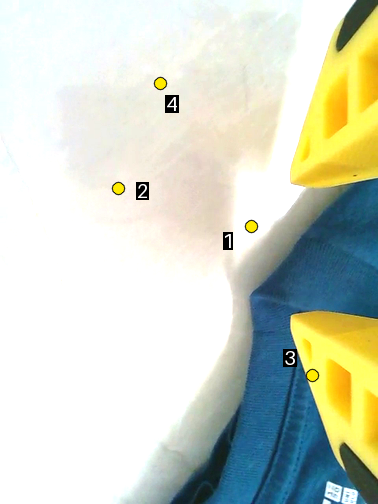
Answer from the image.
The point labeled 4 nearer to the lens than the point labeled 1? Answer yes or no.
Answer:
yes
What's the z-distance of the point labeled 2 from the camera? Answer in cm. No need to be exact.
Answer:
9
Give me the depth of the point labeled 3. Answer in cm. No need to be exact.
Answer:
8
